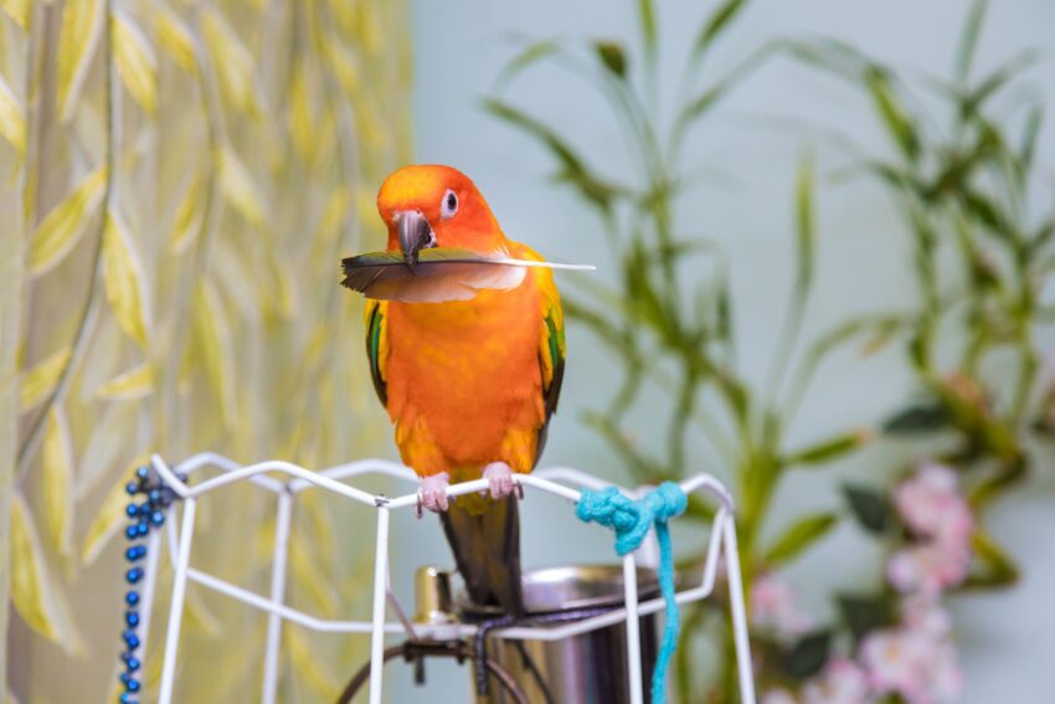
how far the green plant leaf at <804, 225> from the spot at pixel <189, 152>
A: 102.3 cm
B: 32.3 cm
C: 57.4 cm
C
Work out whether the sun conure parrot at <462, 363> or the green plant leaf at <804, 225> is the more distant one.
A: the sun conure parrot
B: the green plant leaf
B
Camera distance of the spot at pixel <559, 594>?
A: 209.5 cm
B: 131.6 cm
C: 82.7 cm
C
